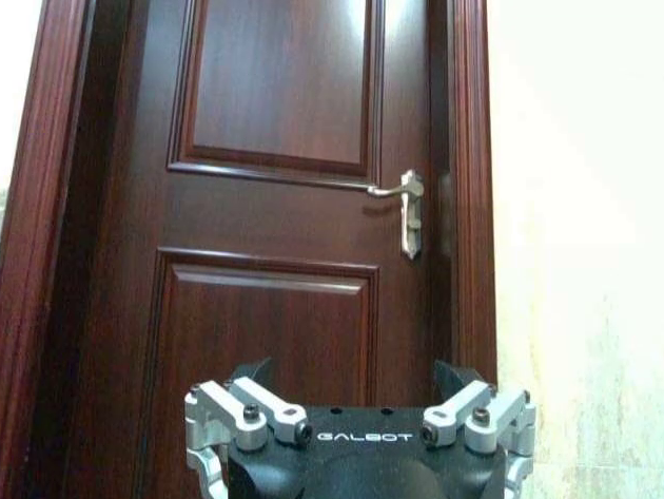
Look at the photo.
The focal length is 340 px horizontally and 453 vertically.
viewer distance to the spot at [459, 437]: 130 millimetres
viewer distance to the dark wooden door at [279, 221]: 727 millimetres
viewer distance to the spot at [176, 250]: 698 millimetres
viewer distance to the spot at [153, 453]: 643 millimetres
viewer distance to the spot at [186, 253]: 699 millimetres
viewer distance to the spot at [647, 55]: 748 millimetres
